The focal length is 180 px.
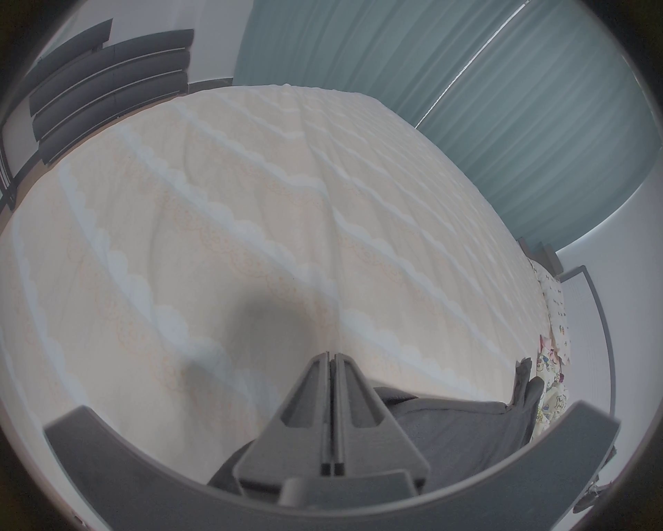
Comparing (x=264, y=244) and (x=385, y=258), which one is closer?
(x=264, y=244)

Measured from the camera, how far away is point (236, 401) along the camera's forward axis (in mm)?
72

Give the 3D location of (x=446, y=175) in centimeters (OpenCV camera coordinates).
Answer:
(37.4, -29.2, 47.8)

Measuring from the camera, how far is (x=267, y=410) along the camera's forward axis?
7.6cm

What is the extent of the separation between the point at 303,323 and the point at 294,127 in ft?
0.84

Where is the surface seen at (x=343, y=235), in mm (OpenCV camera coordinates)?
(11, -26, 152)

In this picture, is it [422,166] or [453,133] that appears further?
[453,133]

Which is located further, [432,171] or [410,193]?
[432,171]

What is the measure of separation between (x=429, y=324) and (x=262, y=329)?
0.14m

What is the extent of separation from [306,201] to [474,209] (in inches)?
23.50

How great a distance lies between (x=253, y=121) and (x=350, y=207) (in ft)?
0.58

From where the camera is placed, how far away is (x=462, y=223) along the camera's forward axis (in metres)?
0.32

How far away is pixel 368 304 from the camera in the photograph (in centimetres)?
13.1

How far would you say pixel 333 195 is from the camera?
173 mm

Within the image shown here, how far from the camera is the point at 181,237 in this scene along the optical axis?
0.316ft

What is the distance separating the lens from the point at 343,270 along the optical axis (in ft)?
0.44

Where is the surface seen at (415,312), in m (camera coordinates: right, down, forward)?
(0.077, 0.042, 0.149)

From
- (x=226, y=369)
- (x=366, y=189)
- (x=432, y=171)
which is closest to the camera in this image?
(x=226, y=369)

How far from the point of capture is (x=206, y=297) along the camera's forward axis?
89 millimetres

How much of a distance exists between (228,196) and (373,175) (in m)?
0.19

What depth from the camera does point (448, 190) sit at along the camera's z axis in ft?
1.28

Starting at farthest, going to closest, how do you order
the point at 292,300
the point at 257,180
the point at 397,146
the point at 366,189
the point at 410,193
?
1. the point at 397,146
2. the point at 410,193
3. the point at 366,189
4. the point at 257,180
5. the point at 292,300

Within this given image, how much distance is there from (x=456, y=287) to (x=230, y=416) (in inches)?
9.93
